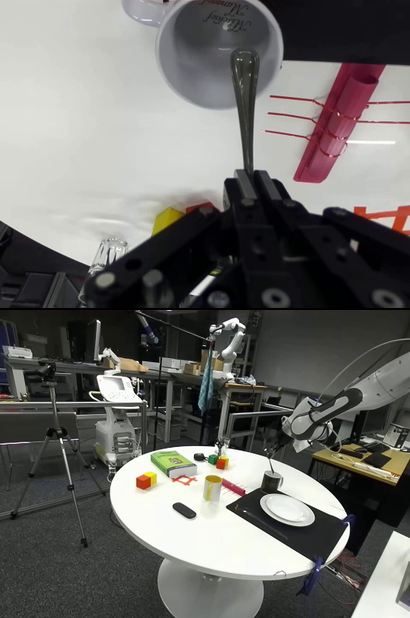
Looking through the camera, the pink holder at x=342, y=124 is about 332 millimeters away.
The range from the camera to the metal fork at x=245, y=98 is 182 millimeters.
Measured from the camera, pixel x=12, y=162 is 457 millimeters away.
